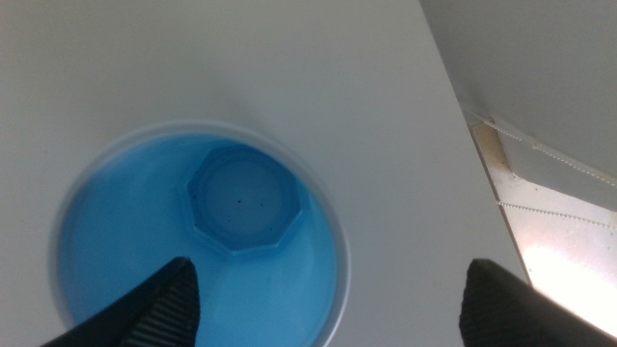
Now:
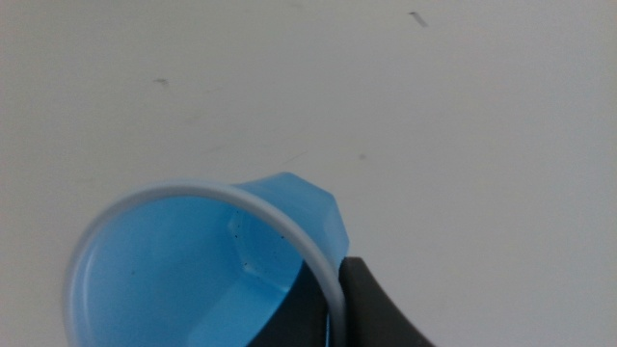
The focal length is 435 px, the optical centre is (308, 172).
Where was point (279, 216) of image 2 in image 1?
moved
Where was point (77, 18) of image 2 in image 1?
out of view
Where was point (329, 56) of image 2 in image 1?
out of view
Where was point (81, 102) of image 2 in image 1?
out of view
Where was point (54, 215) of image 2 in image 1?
out of view
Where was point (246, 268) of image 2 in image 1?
moved
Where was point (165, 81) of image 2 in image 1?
out of view
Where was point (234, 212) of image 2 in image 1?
moved
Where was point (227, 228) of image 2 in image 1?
moved
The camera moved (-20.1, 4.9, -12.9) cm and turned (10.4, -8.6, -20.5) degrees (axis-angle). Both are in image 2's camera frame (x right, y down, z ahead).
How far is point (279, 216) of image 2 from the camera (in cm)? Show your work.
Match in image 1: it moved, so can't triangulate
Depth by eye ~ 20.0 cm
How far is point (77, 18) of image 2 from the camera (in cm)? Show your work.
Match in image 1: out of view, so can't triangulate
Depth by eye ~ 38.9 cm
